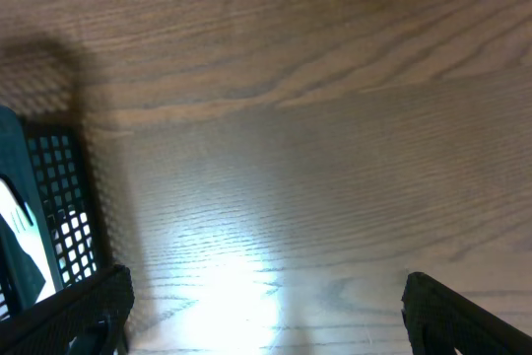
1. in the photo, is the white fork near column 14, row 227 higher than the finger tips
Yes.
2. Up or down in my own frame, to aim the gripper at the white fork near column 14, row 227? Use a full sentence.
For pointing at the white fork near column 14, row 227, the required vertical shift in the gripper's own frame is down.
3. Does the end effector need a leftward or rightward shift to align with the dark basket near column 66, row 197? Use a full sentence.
In this image, the dark basket near column 66, row 197 sits on the gripper's left.
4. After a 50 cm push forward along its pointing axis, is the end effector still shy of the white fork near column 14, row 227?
No.
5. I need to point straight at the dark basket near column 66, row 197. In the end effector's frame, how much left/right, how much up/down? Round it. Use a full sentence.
To line the gripper up with the dark basket near column 66, row 197 in its own frame, it should move 17 cm left and 6 cm down.
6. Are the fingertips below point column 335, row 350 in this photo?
No.
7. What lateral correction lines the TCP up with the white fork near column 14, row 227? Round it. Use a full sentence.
Seen from the wrist camera, the white fork near column 14, row 227 is offset from the fingertips by 25 cm left.
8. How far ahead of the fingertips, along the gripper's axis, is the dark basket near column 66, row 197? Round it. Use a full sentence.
The dark basket near column 66, row 197 lies ahead of the gripper tips, along the gripper axis, by 17 cm.
